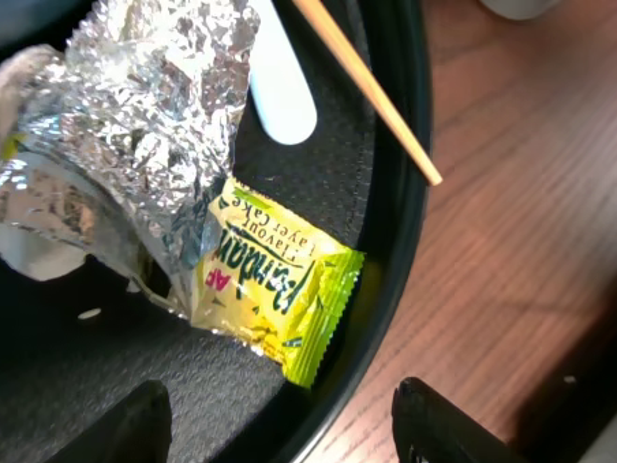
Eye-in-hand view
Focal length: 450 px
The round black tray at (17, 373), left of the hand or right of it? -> Left
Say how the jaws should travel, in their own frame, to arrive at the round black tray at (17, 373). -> Left by 3.4 in, down by 1.1 in, forward by 1.5 in
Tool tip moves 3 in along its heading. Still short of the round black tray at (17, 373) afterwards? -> No
